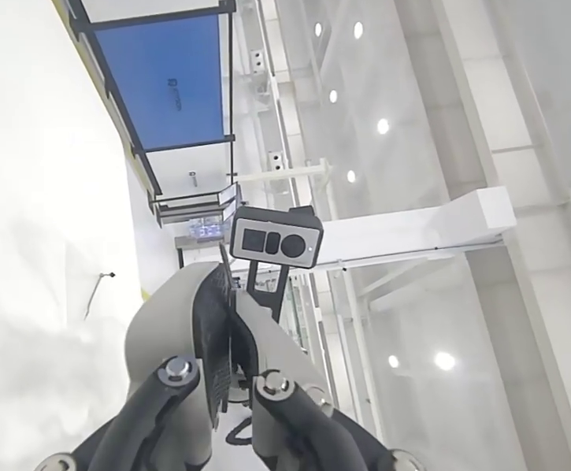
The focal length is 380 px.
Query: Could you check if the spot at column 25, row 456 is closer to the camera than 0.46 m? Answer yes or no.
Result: Yes.
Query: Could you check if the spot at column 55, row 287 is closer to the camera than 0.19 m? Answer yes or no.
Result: No.
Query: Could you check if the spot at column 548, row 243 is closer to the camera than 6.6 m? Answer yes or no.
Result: Yes.
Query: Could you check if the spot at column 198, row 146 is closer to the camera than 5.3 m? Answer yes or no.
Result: Yes.
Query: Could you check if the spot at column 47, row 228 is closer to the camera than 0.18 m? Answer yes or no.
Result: No.
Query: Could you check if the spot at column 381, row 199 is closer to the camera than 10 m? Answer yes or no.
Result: Yes.
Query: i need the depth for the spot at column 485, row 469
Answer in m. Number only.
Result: 3.34
